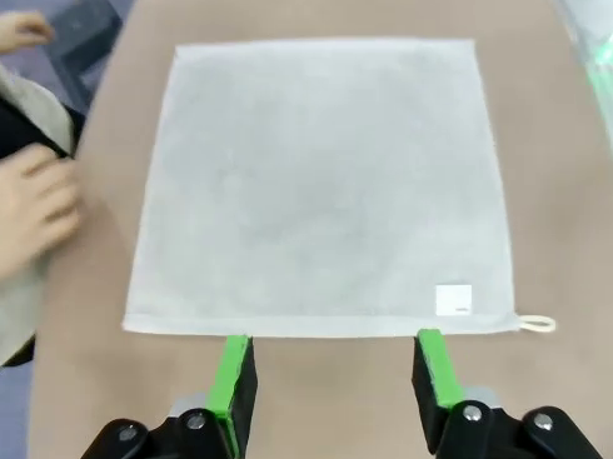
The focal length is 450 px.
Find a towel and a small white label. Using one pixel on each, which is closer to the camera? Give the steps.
Towel: at (324, 175), depth ~ 43.6 cm
Small white label: at (454, 298), depth ~ 38.9 cm
Compare the depths: 38.9 < 43.6
Closer: small white label
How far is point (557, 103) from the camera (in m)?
0.465
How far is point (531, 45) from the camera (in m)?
0.499
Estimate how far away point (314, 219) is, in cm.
42.0
